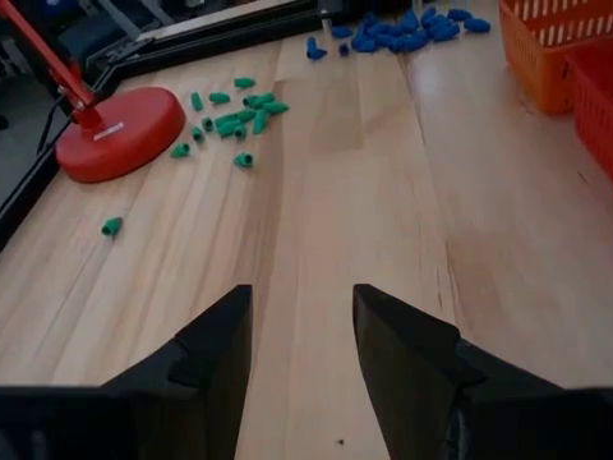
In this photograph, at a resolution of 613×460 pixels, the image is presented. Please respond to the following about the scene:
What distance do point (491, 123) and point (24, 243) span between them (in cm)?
41.9

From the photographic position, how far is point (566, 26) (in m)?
0.362

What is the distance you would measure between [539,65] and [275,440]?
0.297 m

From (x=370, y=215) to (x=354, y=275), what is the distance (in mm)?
52

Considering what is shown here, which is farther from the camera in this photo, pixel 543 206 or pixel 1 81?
pixel 1 81

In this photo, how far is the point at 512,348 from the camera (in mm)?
210

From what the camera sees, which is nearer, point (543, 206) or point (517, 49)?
point (543, 206)

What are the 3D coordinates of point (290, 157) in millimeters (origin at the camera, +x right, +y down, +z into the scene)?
(-15, -63, 360)

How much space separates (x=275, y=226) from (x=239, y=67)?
11.78 inches

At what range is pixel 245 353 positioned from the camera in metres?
0.088

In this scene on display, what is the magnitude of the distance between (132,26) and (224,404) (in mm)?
2201

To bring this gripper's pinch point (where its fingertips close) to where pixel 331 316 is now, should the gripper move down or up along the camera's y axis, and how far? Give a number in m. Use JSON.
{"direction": "down", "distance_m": 0.031}

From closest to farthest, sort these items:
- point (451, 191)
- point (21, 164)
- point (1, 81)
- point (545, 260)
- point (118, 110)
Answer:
point (545, 260), point (451, 191), point (118, 110), point (21, 164), point (1, 81)

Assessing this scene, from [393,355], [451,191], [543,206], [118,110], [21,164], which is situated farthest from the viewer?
[21,164]

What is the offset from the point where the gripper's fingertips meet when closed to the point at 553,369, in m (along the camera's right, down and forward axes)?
(0.113, 0.045, 0.090)

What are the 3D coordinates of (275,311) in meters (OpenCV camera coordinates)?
(-0.020, 0.050, 0.255)

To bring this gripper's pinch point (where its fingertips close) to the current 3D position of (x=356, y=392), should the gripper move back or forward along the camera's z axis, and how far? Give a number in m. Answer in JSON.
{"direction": "forward", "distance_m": 0.101}

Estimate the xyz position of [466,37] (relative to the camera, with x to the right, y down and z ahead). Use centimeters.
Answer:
(16.0, -19.3, 42.9)

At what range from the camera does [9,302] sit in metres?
0.315

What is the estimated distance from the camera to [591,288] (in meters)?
0.223

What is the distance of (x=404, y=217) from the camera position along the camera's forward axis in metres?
0.283

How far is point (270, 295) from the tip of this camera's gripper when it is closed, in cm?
15.8

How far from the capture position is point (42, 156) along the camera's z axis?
445 millimetres

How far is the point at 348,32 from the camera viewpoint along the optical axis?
0.498 meters

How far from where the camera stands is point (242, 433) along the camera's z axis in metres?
0.208

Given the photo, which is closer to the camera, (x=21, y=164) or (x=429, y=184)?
(x=429, y=184)

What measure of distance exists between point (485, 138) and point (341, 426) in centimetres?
23.3
